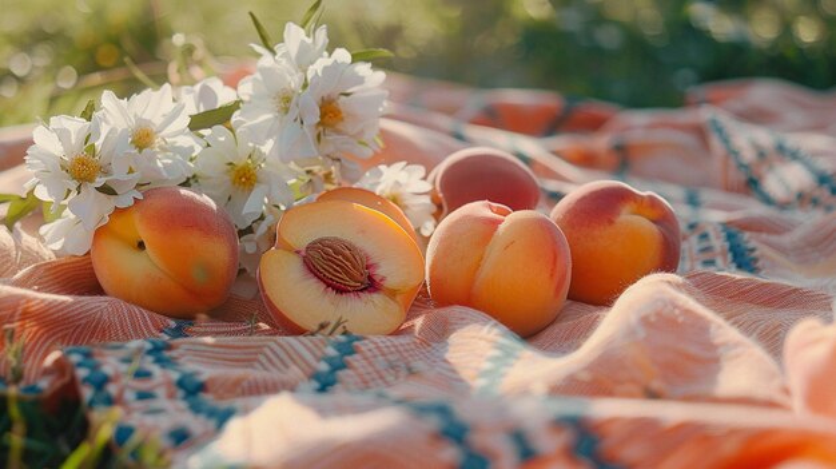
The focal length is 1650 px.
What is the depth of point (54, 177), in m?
0.722
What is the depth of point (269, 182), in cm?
76.6
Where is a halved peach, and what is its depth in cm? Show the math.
Pixel: (341, 270)
Edges: (259, 267), (422, 273)
Apparent size = sqrt((422 - 259)^2 + (273 - 267)^2) = 163 px
True size ≈ 7.2 cm
Depth = focal length * true size / apparent size = 1650 * 7.2 / 163 = 72.9 cm
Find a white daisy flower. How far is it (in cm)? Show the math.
Pixel: (82, 169)
Edges: (36, 128), (127, 206)
Apparent size = sqrt((127 - 36)^2 + (206 - 128)^2) = 120 px
True size ≈ 5.3 cm
Depth = focal length * true size / apparent size = 1650 * 5.3 / 120 = 72.9 cm
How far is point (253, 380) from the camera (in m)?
0.641
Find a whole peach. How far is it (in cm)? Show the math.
Pixel: (167, 253)
Edges: (91, 251), (237, 254)
Apparent size = sqrt((237 - 91)^2 + (254 - 251)^2) = 146 px
True size ≈ 6.5 cm
Depth = focal length * true size / apparent size = 1650 * 6.5 / 146 = 73.5 cm
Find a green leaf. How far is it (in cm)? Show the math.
Pixel: (213, 116)
Edges: (188, 127), (239, 106)
Apparent size = sqrt((239 - 188)^2 + (127 - 106)^2) = 55 px
True size ≈ 2.6 cm
Depth = focal length * true size / apparent size = 1650 * 2.6 / 55 = 78.0 cm
